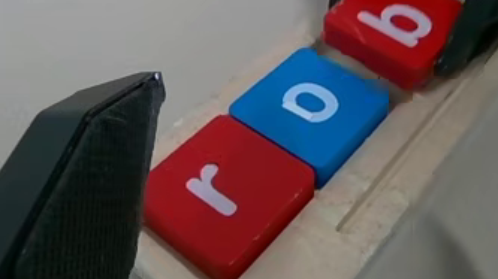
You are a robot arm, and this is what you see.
### From this view, does the blue block at pixel (311, 106) appear wider than 7 cm? Reply YES or NO.
NO.

### in this photo, which way does the blue block at pixel (311, 106) have to slide to end up at the red letter block at pixel (392, 24): right or left?
right

### Which way does the red letter block at pixel (392, 24) have to go in the picture to reach the blue block at pixel (311, 106)? Up or down?
down

